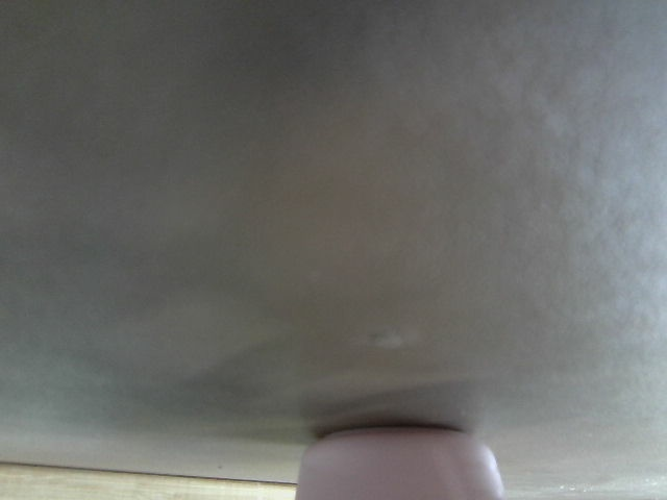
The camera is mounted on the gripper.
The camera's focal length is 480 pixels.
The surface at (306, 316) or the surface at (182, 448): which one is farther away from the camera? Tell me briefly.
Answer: The surface at (182, 448) is more distant.
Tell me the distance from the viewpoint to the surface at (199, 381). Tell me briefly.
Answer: About 9.0cm.
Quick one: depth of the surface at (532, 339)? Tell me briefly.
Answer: I'd say 6.8cm.
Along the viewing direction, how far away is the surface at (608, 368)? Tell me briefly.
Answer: It's roughly 8.1cm from the lens.
